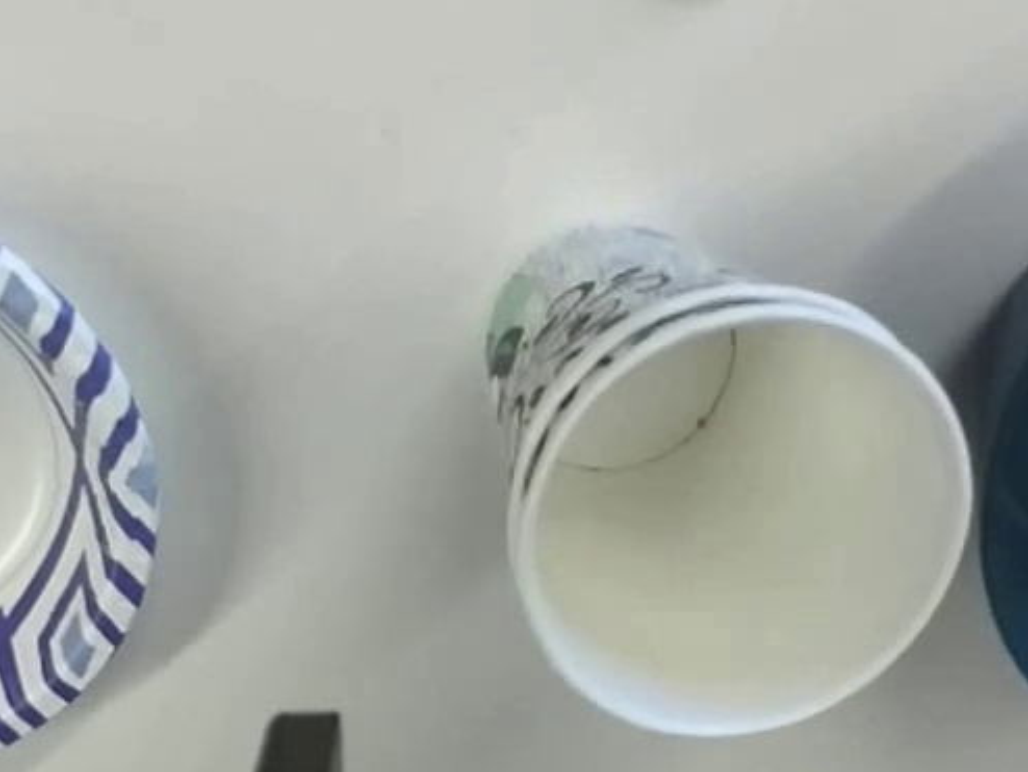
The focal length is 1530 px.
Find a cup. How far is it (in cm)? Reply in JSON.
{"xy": [727, 423], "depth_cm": 40.3}
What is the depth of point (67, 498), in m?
0.38
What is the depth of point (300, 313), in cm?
38.3
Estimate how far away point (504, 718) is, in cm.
44.9
